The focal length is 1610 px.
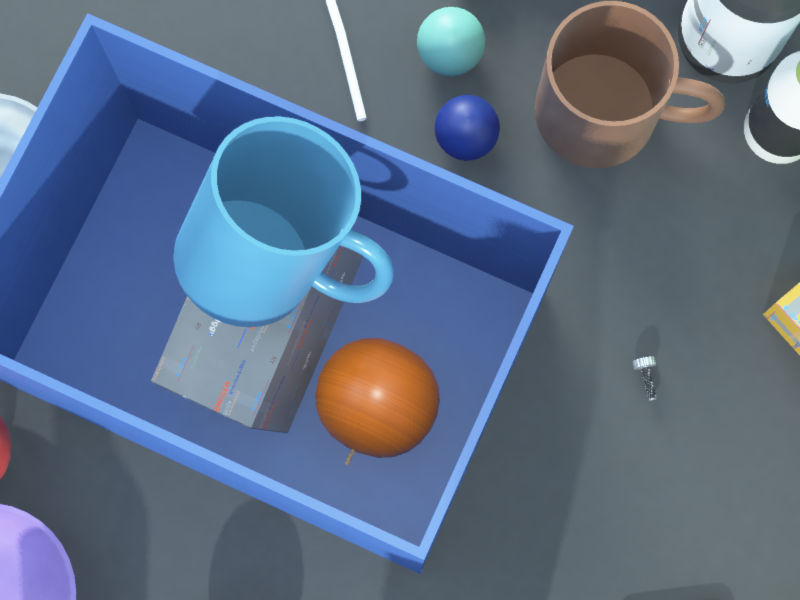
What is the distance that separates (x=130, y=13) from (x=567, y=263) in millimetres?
341

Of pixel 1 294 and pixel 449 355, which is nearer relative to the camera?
pixel 1 294

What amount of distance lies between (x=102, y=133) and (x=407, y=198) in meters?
0.20

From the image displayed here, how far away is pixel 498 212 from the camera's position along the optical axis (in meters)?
0.91

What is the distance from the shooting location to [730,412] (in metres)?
1.04

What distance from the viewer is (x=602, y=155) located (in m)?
1.05

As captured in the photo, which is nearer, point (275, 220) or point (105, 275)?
point (275, 220)

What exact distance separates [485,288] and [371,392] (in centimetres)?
13.3

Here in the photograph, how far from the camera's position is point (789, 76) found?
3.225ft

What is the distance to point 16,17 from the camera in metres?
1.10

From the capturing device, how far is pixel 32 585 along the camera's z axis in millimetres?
1012

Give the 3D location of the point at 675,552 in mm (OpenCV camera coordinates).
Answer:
(174, 160, 1021)

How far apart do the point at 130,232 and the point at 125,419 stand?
0.22 metres

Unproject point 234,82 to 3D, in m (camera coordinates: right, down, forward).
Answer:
(-0.093, -0.122, 0.907)

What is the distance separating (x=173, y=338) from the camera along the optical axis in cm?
97.7

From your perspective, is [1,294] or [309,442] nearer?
[1,294]

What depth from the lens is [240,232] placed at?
32.91 inches
